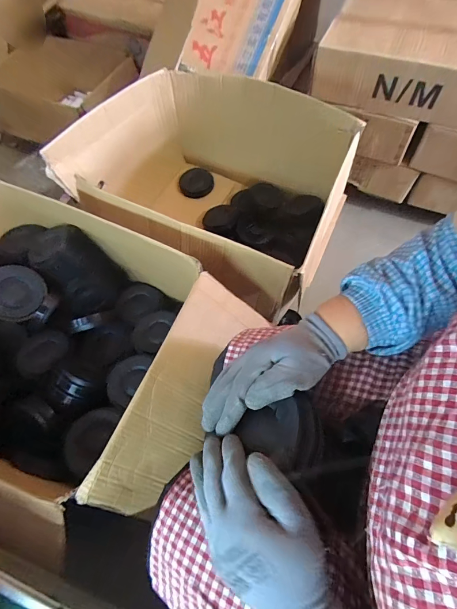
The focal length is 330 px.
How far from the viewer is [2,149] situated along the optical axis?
1.849 meters

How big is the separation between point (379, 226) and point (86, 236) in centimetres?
133.7

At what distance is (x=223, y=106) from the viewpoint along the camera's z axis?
0.983 m

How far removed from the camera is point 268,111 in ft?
3.206

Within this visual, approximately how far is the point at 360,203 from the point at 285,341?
149.6 cm

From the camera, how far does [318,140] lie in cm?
106.7

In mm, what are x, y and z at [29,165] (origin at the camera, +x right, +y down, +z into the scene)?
(-1089, -759, 1790)

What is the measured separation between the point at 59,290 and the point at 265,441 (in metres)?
0.653

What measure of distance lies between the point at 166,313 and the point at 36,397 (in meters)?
0.314

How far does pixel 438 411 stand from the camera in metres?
0.226

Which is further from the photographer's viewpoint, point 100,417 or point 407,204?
point 407,204

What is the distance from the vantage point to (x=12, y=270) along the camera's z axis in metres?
0.717

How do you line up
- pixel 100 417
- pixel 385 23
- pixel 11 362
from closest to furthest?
pixel 100 417 → pixel 11 362 → pixel 385 23

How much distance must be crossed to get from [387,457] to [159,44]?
1336 millimetres

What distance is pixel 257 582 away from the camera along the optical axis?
0.239 m

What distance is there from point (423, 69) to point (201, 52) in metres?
0.748

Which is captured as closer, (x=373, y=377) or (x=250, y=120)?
(x=373, y=377)

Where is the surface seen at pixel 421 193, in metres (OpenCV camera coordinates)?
(0.840, -0.486, 1.431)

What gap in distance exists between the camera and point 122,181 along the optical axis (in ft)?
3.757

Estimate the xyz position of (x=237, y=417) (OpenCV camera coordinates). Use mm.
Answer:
(9, 111, 321)

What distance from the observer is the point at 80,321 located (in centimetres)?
73.8

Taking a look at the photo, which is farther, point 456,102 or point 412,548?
point 456,102

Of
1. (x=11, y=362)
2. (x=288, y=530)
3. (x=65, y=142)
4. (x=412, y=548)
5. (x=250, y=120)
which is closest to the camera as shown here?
(x=412, y=548)
